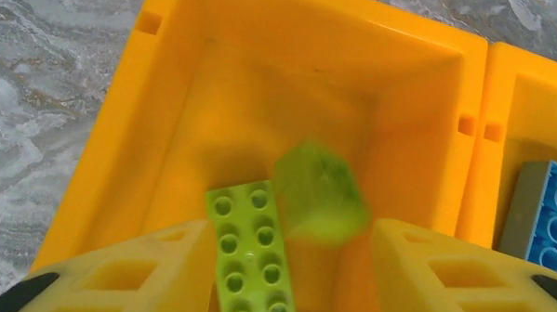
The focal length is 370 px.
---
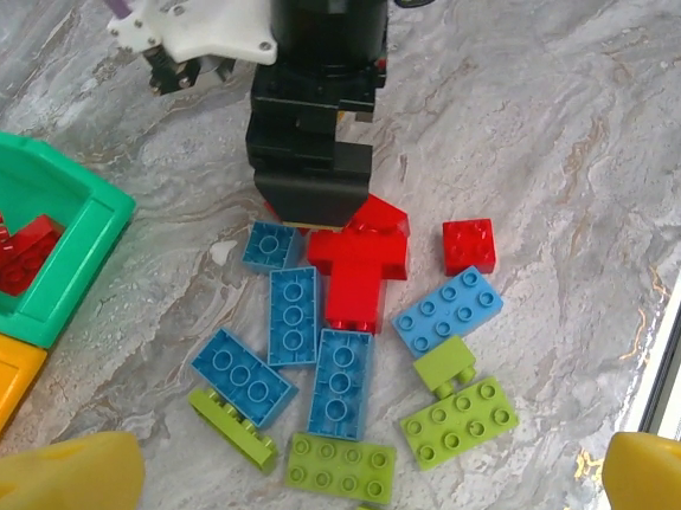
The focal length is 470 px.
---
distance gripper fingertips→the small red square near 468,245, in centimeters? 22.4 centimeters
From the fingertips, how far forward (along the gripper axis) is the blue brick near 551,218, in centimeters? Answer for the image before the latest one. 7.2 centimeters
